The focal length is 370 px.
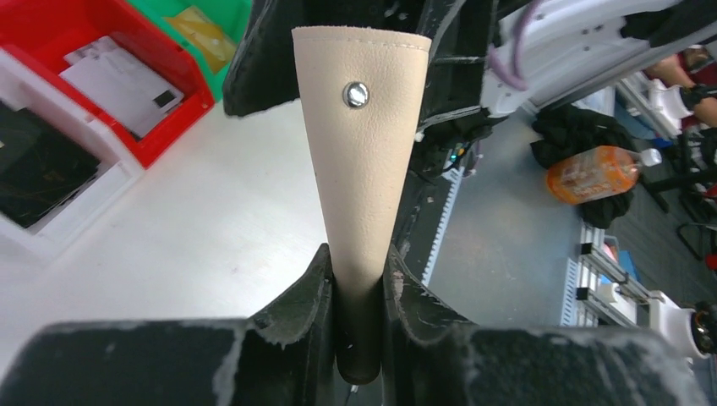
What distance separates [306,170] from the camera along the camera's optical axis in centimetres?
53.1

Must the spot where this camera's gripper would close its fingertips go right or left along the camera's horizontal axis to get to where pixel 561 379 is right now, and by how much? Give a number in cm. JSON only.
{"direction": "right", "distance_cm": 1.9}

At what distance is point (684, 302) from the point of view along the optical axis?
2913 mm

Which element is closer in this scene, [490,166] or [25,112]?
[25,112]

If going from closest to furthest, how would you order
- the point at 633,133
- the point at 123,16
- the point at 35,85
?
1. the point at 35,85
2. the point at 123,16
3. the point at 633,133

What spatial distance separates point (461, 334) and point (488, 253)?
0.685 metres

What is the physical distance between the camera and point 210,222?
1.460 ft

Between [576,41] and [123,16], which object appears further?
[576,41]

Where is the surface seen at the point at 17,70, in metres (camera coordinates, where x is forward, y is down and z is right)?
(0.323, -0.119, -0.309)

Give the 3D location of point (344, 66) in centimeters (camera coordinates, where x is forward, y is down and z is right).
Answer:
(9.0, -3.4, -0.5)

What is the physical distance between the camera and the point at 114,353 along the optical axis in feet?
0.105

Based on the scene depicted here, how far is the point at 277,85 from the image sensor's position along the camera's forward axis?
0.550 feet

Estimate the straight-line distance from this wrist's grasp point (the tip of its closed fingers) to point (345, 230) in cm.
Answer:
4.6

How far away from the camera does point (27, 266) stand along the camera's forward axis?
349mm

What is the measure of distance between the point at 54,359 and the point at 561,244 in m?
0.906

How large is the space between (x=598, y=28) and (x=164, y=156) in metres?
0.516

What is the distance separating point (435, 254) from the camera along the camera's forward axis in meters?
0.611

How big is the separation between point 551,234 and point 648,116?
2.734 feet

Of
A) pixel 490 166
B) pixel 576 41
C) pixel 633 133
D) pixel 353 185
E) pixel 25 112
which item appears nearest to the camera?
pixel 353 185

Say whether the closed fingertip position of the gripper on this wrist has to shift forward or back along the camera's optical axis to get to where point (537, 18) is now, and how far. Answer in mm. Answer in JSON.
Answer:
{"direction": "forward", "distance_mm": 180}

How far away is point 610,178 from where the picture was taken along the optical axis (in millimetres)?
722

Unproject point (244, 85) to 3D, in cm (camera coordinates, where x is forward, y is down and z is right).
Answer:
(14.6, -4.8, -4.8)

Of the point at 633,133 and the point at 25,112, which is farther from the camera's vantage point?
the point at 633,133

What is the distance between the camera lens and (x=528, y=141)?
84.0 centimetres

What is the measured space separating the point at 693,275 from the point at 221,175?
4099 mm

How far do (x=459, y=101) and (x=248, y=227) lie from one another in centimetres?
35.9

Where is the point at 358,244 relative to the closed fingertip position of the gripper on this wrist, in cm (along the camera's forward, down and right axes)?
(-4.3, -0.7, 0.0)
